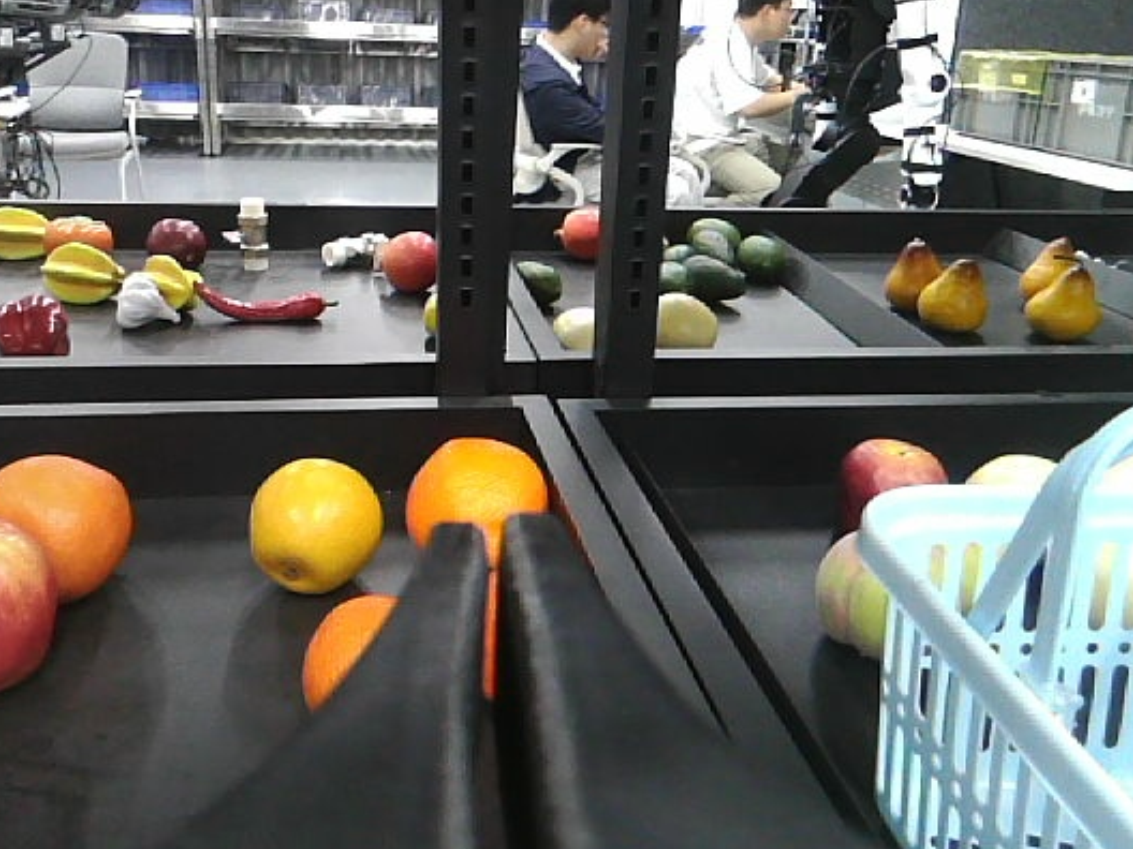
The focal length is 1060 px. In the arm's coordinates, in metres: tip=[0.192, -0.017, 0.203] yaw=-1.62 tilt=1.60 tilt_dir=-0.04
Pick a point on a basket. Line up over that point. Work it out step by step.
Basket: at (1041, 734)
Spot straight below the gripper: below the picture
Error right in the picture ≈ 0.183 m
Error up in the picture ≈ 0.166 m
Picture right, in the arm's axes = (cos(yaw), sin(yaw)) = (cos(-1.62), sin(-1.62)) = (-0.049, -0.999)
Picture up, in the arm's axes = (-sin(yaw), cos(yaw)) = (0.999, -0.049)
Move = error right * picture right + error up * picture up = 0.183 * (-0.049, -0.999) + 0.166 * (0.999, -0.049) = (0.157, -0.191) m
Goal = tip + move = (0.192, -0.017) + (0.157, -0.191) = (0.349, -0.208) m
Distance to move = sqrt(0.157^2 + (-0.191)^2) = 0.247 m
Lined up before moving (within 0.02 m)? 0.247 >= 0.02, so no
